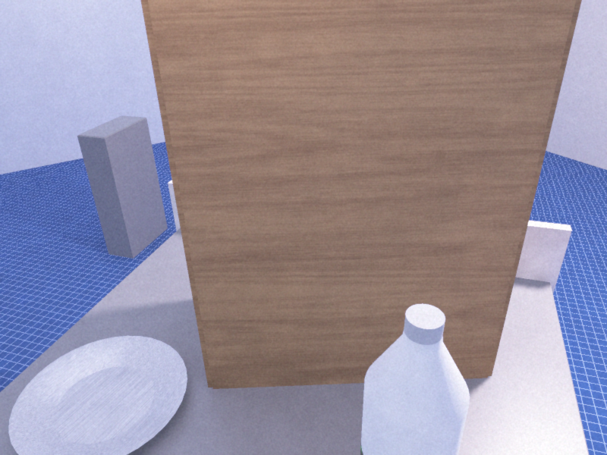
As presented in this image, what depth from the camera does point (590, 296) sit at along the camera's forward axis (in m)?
1.84

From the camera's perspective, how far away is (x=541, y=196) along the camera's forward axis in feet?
8.61

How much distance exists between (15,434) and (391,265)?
54.0 centimetres

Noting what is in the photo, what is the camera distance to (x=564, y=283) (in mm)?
1919

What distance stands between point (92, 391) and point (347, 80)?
576mm

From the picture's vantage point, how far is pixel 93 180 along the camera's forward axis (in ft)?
6.57

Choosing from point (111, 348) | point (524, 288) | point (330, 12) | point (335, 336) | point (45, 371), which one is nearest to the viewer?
point (330, 12)

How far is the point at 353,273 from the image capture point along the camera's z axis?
2.002 ft

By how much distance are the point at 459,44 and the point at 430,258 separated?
25.8cm

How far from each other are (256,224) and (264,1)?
24.4cm

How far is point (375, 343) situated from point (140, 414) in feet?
1.13

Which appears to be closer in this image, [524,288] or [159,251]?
[524,288]

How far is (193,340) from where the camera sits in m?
0.80

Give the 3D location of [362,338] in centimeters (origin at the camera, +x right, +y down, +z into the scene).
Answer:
(8.3, 15.7, 66.5)

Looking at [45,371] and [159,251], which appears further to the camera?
[159,251]

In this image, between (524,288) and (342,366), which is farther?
(524,288)

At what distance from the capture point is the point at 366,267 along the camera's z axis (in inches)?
23.86

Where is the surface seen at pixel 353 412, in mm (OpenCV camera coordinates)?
(71, 260, 664)

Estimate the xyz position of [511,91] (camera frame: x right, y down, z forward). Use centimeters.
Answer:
(22.1, -14.4, 50.1)

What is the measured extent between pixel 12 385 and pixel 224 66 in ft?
1.95

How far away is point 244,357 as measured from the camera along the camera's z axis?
26.63 inches

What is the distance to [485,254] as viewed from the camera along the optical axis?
0.60 meters

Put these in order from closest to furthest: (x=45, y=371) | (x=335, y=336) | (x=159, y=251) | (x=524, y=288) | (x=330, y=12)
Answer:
1. (x=330, y=12)
2. (x=335, y=336)
3. (x=45, y=371)
4. (x=524, y=288)
5. (x=159, y=251)
